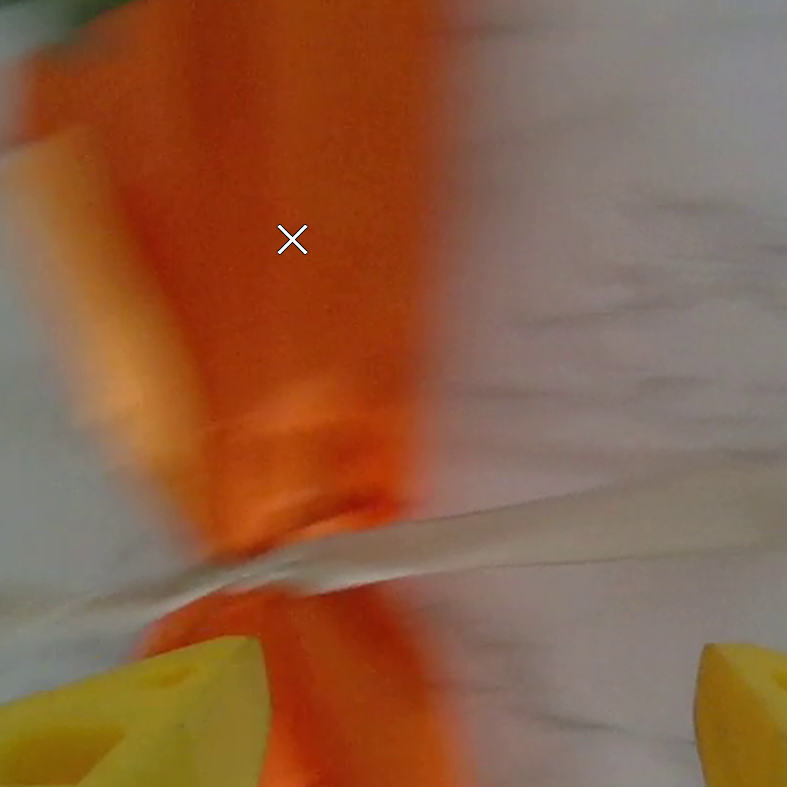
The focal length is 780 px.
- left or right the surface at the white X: left
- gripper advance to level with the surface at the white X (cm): 17.5
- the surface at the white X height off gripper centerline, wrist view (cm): up by 1.0
